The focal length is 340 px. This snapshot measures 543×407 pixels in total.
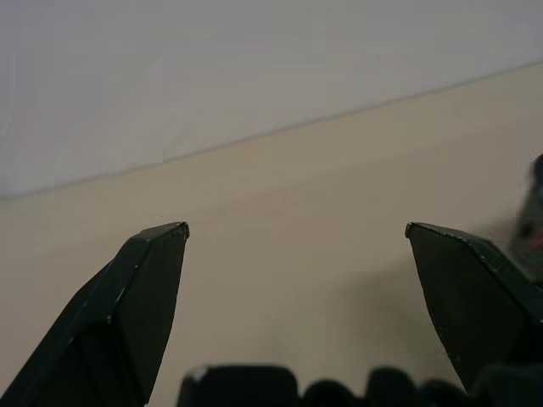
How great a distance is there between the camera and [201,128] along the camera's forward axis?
0.52 meters

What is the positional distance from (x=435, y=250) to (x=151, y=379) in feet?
0.25

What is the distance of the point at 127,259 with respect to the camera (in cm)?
6.9

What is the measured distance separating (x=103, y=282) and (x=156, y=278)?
0.042ft

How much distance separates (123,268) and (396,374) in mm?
54

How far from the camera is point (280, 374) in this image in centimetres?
5.3

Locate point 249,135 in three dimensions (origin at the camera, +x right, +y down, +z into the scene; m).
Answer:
(-0.034, -0.112, 0.538)

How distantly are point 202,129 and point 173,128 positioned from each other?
0.142 ft

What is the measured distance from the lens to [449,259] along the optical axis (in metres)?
0.08

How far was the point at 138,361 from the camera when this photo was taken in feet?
0.22

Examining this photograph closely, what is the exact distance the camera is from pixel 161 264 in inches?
3.10

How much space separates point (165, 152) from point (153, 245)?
48.1 centimetres

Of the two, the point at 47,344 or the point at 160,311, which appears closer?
the point at 47,344

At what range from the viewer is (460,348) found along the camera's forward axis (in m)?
0.07

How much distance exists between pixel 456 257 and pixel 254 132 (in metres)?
0.48

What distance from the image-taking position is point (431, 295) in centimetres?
8.8

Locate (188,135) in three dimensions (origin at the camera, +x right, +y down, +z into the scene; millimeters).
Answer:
(-128, -109, 520)

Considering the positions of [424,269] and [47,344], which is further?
[424,269]

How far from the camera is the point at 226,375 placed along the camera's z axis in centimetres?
5.2

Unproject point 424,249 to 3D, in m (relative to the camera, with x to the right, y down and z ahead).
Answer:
(0.043, 0.013, 0.093)
